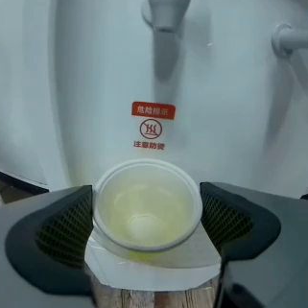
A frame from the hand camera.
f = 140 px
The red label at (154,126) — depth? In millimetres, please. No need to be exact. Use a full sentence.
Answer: The red label at (154,126) has a depth from the camera of 114 mm.
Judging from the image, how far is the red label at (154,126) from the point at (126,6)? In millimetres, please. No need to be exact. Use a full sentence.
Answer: Measured in 3D, the distance from the red label at (154,126) to the point at (126,6) is 91 mm.
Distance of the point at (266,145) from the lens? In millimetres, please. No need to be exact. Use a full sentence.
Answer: From where the picture was taken, the point at (266,145) is about 128 mm away.
